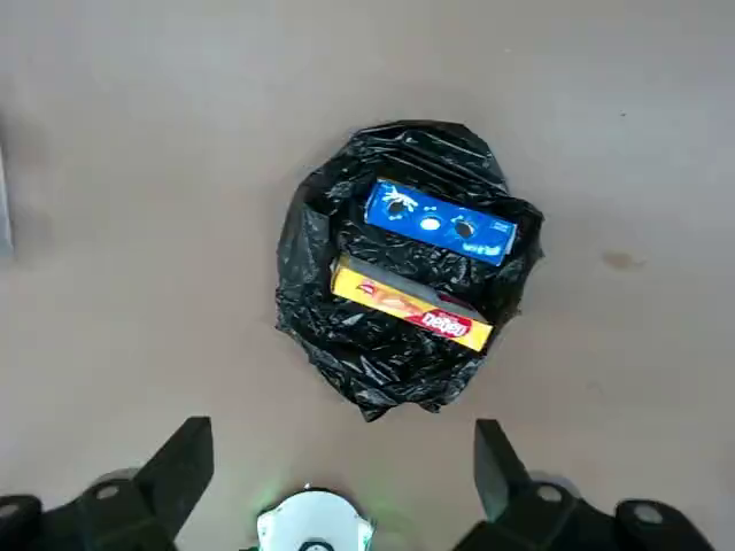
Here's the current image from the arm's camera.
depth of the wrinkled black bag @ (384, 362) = 61.5 cm
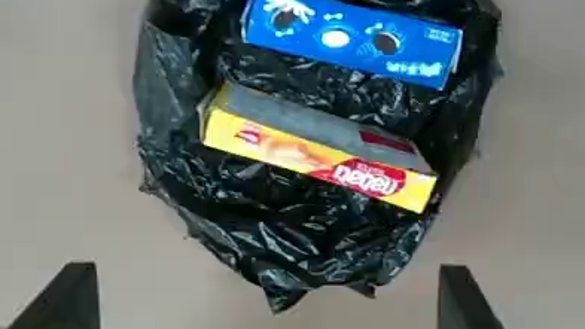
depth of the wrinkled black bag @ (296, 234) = 56.9 cm
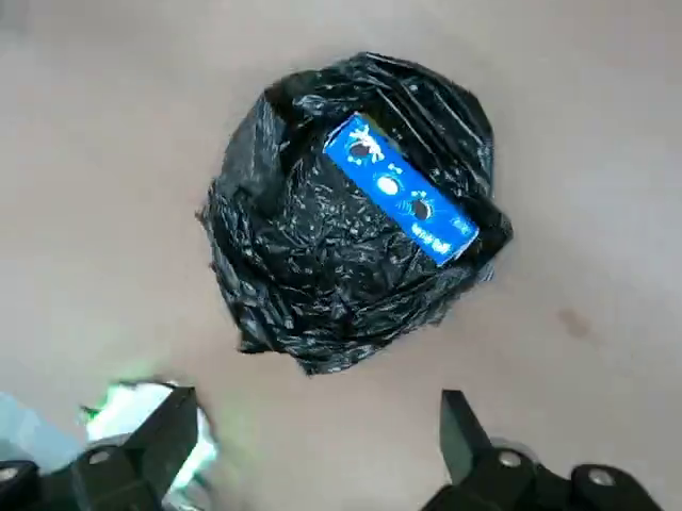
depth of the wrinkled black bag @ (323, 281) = 53.3 cm
